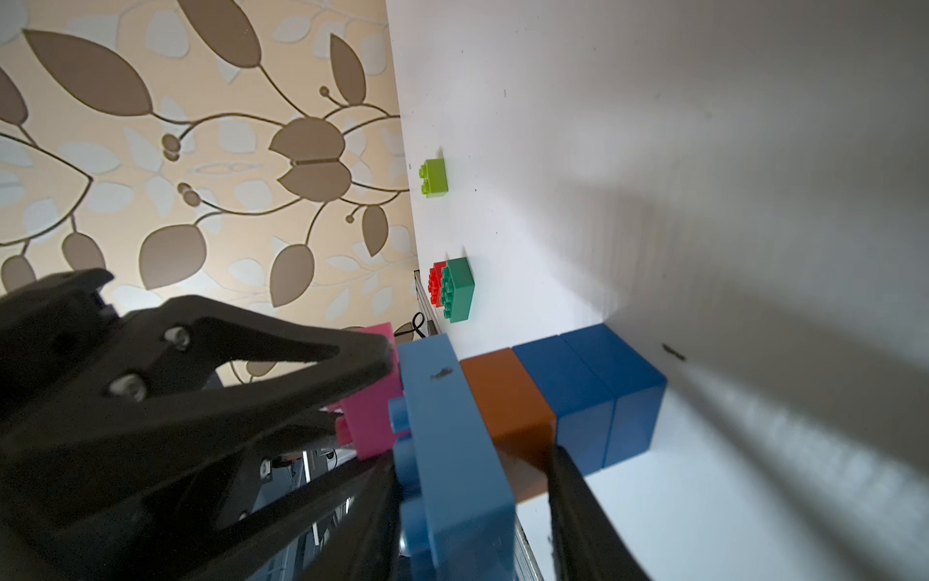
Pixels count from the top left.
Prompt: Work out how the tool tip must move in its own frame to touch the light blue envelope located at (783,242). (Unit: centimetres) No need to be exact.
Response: I'd need a view that shows the light blue envelope, and this one doesn't.

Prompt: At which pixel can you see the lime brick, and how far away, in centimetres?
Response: (435,178), 32 cm

